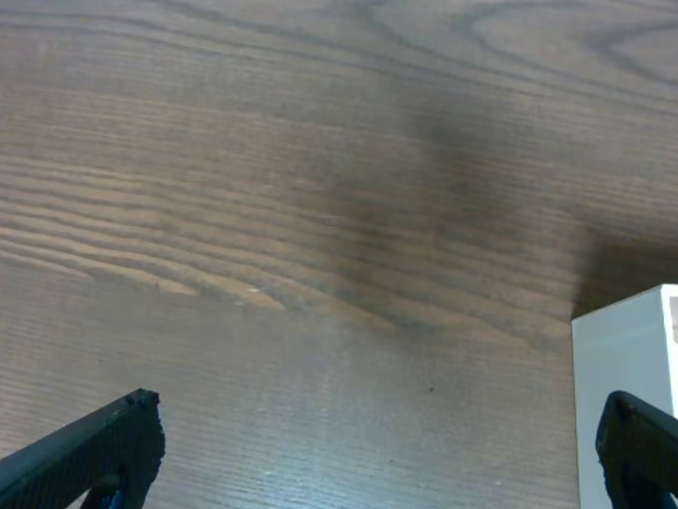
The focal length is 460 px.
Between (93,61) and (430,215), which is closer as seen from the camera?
(430,215)

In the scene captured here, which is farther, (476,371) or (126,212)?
(126,212)

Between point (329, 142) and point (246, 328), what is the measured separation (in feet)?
0.482

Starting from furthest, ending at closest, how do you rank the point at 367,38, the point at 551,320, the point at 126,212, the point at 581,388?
the point at 367,38 → the point at 126,212 → the point at 551,320 → the point at 581,388

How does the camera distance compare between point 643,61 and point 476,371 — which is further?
point 643,61

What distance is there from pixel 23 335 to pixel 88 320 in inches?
1.70

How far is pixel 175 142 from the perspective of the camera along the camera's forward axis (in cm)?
35.3

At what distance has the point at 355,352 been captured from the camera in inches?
11.64

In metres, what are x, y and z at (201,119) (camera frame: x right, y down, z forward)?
(-0.104, -0.103, 0.357)

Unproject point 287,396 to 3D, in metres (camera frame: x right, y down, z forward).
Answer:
(-0.032, 0.089, 0.292)

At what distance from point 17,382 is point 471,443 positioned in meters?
0.291

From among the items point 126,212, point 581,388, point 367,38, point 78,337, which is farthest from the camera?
point 367,38

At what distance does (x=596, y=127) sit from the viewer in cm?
32.8

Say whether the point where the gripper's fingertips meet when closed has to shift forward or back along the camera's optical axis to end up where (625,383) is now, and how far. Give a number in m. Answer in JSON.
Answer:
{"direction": "forward", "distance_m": 0.121}

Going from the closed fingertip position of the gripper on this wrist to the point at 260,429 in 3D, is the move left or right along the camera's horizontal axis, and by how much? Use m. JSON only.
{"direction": "left", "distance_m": 0.054}

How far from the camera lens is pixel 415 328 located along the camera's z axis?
0.974ft

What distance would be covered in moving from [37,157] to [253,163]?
16.4cm

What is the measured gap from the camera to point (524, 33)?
0.357 metres

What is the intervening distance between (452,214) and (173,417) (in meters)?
0.226

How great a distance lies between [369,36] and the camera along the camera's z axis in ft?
1.206

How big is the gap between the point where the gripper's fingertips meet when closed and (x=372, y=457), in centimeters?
20.3

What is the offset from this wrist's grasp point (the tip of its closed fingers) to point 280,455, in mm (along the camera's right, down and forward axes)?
(-42, 89, 187)

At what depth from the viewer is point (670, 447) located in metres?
0.067

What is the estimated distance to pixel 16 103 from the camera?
0.375 meters

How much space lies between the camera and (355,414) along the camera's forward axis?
28.5cm

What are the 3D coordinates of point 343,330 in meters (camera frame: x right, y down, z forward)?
(0.004, 0.049, 0.301)

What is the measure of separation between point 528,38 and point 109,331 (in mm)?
379
